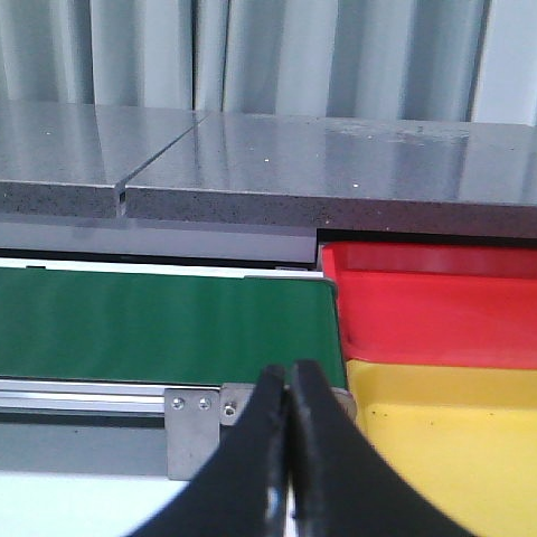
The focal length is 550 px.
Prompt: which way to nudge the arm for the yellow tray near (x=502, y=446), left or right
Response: Right.

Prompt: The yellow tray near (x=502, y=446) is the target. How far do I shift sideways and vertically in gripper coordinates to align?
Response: Right by 14.5 centimeters, then down by 18.8 centimeters.

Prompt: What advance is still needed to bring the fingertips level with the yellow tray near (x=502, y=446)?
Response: 21.6 centimeters.

